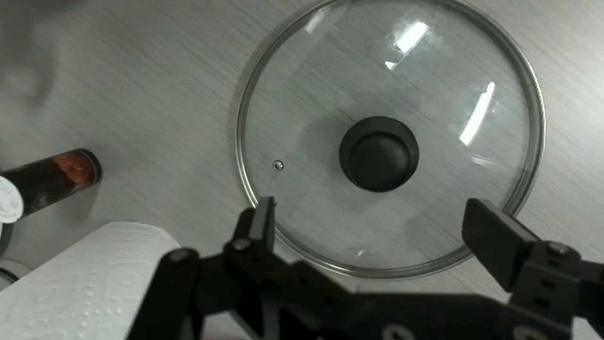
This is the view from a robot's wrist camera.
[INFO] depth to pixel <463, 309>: 9 centimetres
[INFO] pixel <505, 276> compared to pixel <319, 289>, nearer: pixel <319, 289>
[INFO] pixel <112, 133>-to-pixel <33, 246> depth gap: 6 centimetres
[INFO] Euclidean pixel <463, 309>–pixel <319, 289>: 4 centimetres
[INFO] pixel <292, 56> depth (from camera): 29 centimetres
